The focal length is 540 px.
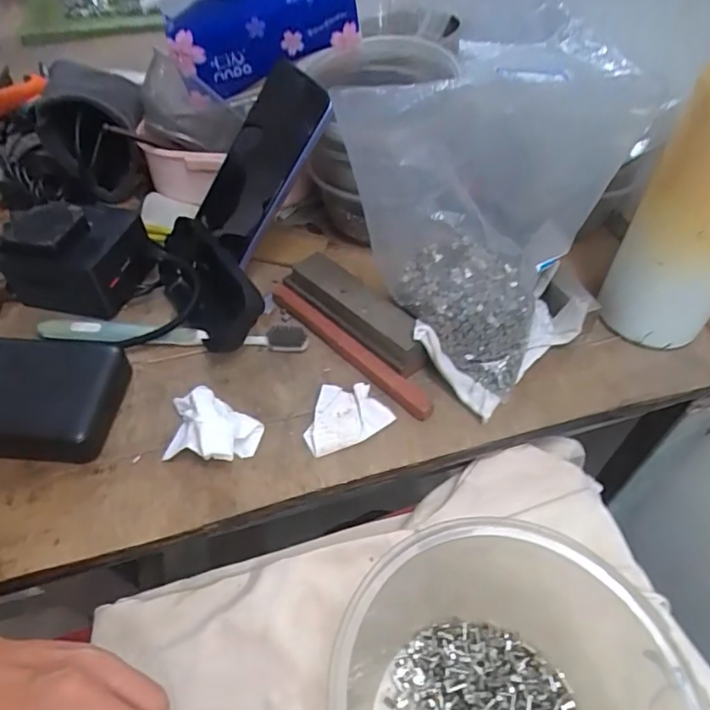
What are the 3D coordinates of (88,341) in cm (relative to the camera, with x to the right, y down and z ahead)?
(-17.6, -0.9, 35.9)

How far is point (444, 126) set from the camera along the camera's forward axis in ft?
1.056

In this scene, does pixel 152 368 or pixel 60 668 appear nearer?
pixel 60 668

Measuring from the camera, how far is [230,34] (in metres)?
0.439

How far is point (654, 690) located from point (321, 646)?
16.8 centimetres

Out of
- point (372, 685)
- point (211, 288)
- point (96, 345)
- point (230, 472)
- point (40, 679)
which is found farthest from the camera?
point (211, 288)

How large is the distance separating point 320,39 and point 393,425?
1.019 ft

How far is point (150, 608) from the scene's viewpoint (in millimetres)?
291

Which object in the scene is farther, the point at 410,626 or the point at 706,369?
the point at 706,369

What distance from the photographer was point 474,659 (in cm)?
27.6

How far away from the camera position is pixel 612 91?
1.320ft

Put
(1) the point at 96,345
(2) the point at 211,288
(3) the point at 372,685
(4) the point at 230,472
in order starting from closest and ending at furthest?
(3) the point at 372,685 < (4) the point at 230,472 < (1) the point at 96,345 < (2) the point at 211,288

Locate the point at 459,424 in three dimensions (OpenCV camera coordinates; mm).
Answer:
(65, 43, 338)

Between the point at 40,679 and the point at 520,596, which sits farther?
the point at 520,596

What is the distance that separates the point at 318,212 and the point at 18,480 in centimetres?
29.6

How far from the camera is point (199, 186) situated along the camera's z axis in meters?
0.442

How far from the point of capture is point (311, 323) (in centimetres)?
37.7

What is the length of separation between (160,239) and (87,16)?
58.5 cm

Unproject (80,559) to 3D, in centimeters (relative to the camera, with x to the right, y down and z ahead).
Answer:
(-14.1, 10.6, 28.1)

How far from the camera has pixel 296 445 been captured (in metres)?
0.327

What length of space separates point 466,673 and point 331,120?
33.0 centimetres

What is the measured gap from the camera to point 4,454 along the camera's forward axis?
31.6 centimetres

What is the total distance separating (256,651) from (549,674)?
147 millimetres
